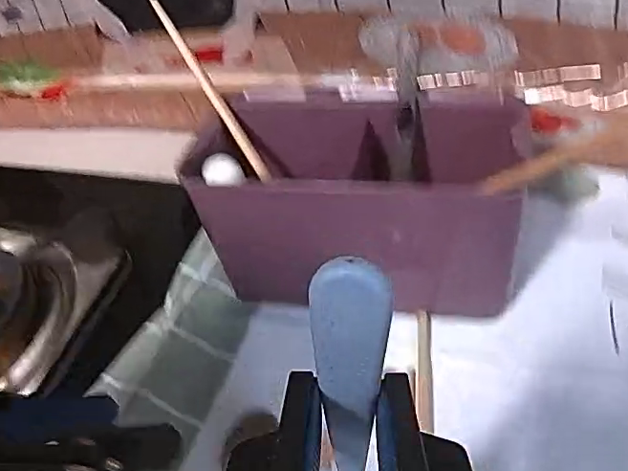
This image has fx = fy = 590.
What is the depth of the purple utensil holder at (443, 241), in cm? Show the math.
Real size ≈ 17.8 cm
Edges: (184, 187), (521, 210)
Size in the image = √((521 - 184)² + (210 - 187)²) = 338 px
Depth = focal length × real size / size in the image = 590 × 17.8 / 338 = 31.1 cm
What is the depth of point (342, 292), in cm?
10.0
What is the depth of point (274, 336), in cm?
36.0
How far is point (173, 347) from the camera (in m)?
0.346
